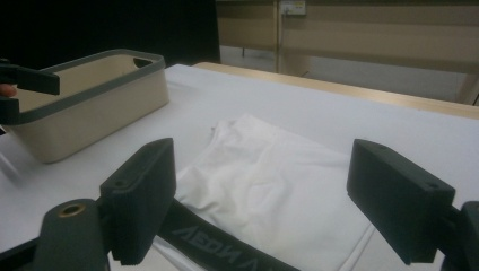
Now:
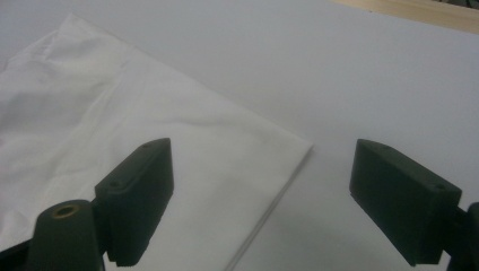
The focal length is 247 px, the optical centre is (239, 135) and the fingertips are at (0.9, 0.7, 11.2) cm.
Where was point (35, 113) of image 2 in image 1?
[232, 157]
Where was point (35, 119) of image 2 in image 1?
[233, 159]
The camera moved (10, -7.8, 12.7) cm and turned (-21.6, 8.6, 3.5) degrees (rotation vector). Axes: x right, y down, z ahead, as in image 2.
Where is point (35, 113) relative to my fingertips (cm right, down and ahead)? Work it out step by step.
Same point in image 1: (232, 157)
Lens distortion: small
Corrected for the turn = (232, 157) rotated by (21.6, -8.6, -3.5) degrees = (191, 63)
Disparity in x = 191 − 35 = 156 px
Pixels from centre = 191 − 239 = -48 px
Depth = (focal length × move right − pixels from centre × move ahead) ÷ disparity = (247 × 10 − (-48) × 12.7) ÷ 156 = (2470 − (-609.6)) ÷ 156 = 3079.6 ÷ 156 = 19.7 cm
Right of the camera ≈ -16.5 cm
Down from the camera ≈ -1.8 cm
Offset = (right, down, depth) − fingertips = (-16.5, -1.8, 19.7) − (0.9, 0.7, 11.2) = (-17.4, -2.5, 8.5) cm
Between the fingers? no
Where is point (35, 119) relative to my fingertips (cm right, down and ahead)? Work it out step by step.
Same point in image 1: (233, 159)
Lens distortion: small
Corrected for the turn = (233, 159) rotated by (21.6, -8.6, -3.5) degrees = (193, 65)
Disparity in x = 193 − 35 = 158 px
Pixels from centre = 193 − 239 = -46 px
Depth = (focal length × move right − pixels from centre × move ahead) ÷ disparity = (247 × 10 − (-46) × 12.7) ÷ 158 = (2470 − (-584.2)) ÷ 158 = 3054.2 ÷ 158 = 19.3 cm
Right of the camera ≈ -16.1 cm
Down from the camera ≈ -1.3 cm
Offset = (right, down, depth) − fingertips = (-16.1, -1.3, 19.3) − (0.9, 0.7, 11.2) = (-17.0, -2.0, 8.1) cm
Between the fingers? no
